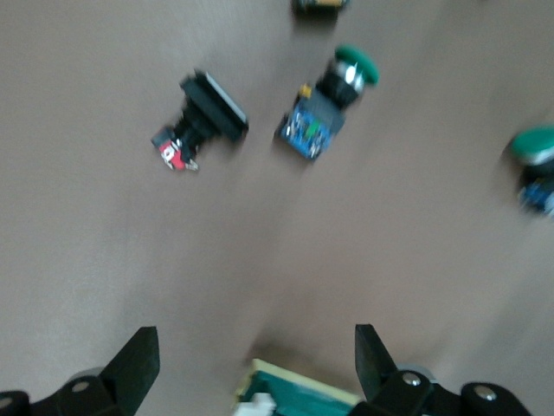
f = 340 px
**Question:** Tell me which of pixel x=119, y=122 and the switch located at x=299, y=402 sits nearer to the lens. Tell me briefly.
**Answer:** It looks like pixel x=119, y=122 is nearer.

**Question:** Tell me which of pixel x=57, y=71 and pixel x=161, y=386 sits nearer to the lens. Tell me briefly.
**Answer:** It looks like pixel x=57, y=71 is nearer.

